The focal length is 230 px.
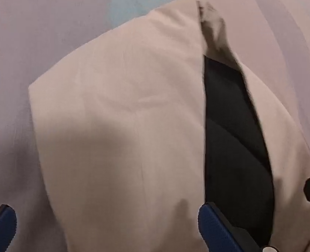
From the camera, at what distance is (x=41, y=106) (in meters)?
0.12

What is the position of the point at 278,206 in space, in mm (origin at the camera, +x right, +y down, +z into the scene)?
(98, 57, 150)

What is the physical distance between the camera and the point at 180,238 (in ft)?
0.39

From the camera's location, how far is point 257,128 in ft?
0.49

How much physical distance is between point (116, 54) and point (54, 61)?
100 millimetres

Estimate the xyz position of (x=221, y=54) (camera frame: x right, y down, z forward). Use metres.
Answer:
(0.049, -0.051, 0.154)

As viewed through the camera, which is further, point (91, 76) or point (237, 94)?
point (237, 94)

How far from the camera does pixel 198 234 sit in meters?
0.12

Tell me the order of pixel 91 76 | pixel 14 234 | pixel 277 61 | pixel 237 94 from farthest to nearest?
pixel 277 61, pixel 237 94, pixel 91 76, pixel 14 234

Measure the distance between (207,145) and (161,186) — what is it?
40 millimetres

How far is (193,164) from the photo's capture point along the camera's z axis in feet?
0.43

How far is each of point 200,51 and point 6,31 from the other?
190 mm

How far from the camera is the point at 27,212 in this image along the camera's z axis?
5.26 inches

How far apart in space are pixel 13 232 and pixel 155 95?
105 mm

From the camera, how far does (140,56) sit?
12.5 cm

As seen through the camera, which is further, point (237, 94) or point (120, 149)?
point (237, 94)

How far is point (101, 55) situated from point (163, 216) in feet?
0.31

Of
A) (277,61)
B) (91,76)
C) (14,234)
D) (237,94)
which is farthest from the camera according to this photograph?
(277,61)

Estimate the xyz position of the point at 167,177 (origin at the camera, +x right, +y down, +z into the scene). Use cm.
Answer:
(0.7, 2.8, 12.3)

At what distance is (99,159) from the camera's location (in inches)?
4.38

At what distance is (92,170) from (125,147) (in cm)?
2.1

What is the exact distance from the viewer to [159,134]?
12.5 cm

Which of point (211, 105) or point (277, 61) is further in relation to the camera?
point (277, 61)
